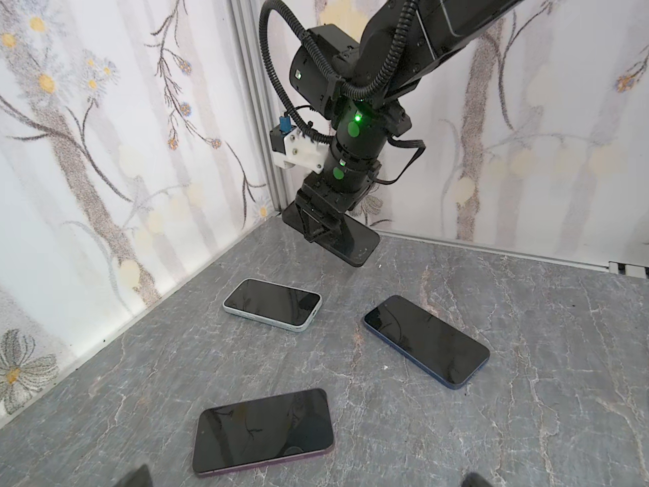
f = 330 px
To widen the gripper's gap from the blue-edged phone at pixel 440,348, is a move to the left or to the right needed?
Left.
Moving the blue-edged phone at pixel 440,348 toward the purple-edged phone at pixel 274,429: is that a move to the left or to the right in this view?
Left.
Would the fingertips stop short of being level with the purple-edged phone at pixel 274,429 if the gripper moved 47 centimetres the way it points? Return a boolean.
False
